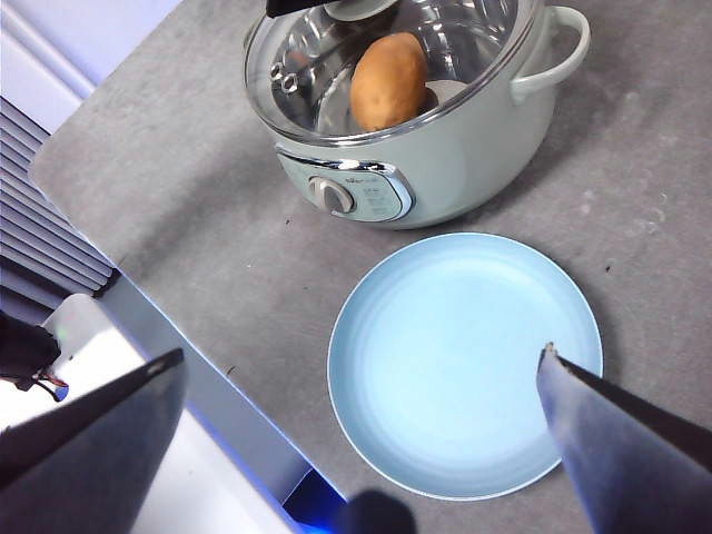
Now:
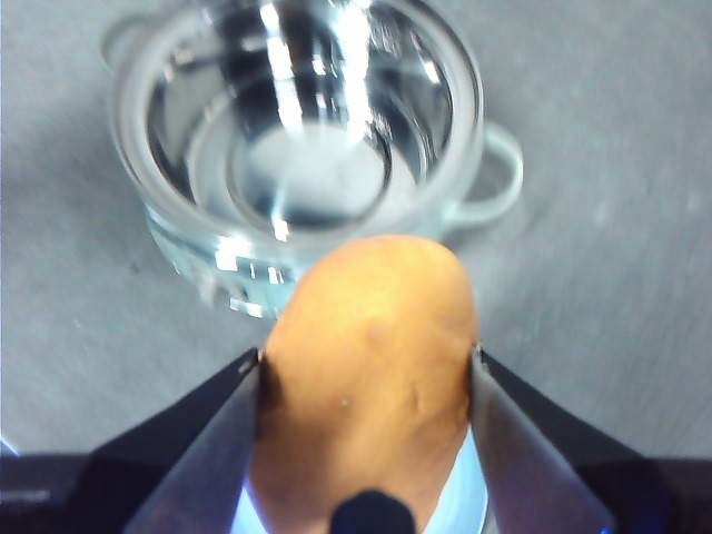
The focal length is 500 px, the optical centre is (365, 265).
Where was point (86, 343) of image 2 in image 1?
[254, 279]
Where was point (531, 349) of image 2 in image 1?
[660, 233]
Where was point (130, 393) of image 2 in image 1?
[285, 311]
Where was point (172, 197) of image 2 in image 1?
[291, 126]
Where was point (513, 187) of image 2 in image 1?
[580, 43]
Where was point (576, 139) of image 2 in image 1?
[696, 25]
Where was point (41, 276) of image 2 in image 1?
[225, 237]
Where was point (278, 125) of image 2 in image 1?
hidden
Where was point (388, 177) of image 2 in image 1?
hidden
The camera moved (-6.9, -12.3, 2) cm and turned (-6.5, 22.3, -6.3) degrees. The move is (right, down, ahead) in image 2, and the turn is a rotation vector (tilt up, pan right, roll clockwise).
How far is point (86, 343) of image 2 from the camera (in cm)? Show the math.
In image 1: (254, 279)
Lens distortion: small
Corrected for the turn = (254, 279) rotated by (6.5, -22.3, 6.3) degrees = (19, 192)
Disparity in y = 192 − 343 = -151 px
Pixels from centre = 192 − 265 = -73 px
Depth = (focal length × move down − pixels from centre × move ahead) ÷ disparity = (500 × (-12.3) − (-73) × 2) ÷ (-151) = (-6150 − (-146)) ÷ (-151) = -6004 ÷ (-151) = 39.8 cm
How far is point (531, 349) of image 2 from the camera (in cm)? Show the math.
In image 1: (660, 233)
Lens distortion: small
Corrected for the turn = (660, 233) rotated by (6.5, -22.3, 6.3) degrees = (443, 202)
Disparity in y = 202 − 349 = -147 px
Pixels from centre = 202 − 265 = -63 px
Depth = (focal length × move down − pixels from centre × move ahead) ÷ disparity = (500 × (-12.3) − (-63) × 2) ÷ (-147) = (-6150 − (-126)) ÷ (-147) = -6024 ÷ (-147) = 41.0 cm
